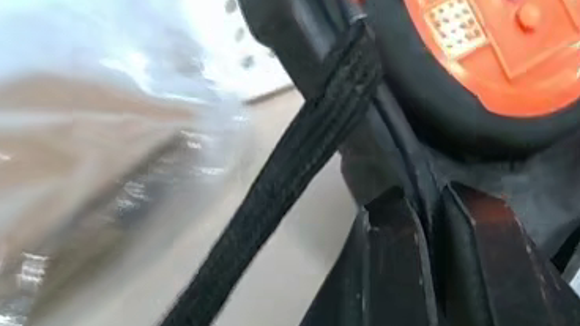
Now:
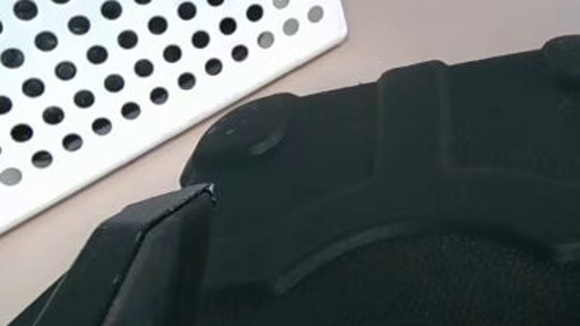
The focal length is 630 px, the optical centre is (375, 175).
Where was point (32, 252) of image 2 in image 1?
hidden
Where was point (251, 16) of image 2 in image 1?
out of view
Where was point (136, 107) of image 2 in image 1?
hidden
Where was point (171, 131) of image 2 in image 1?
hidden
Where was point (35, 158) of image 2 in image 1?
hidden
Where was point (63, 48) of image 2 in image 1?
out of view
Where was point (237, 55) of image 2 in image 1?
out of view
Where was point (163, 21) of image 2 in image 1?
out of view
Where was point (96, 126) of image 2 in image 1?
hidden
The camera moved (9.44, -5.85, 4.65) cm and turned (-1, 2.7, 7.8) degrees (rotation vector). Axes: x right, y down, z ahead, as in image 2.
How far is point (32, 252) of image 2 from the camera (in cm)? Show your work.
Match in image 1: hidden, so can't triangulate
Depth ~ 27.1 cm
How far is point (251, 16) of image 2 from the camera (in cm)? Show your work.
Match in image 1: out of view, so can't triangulate
Depth ~ 30.9 cm
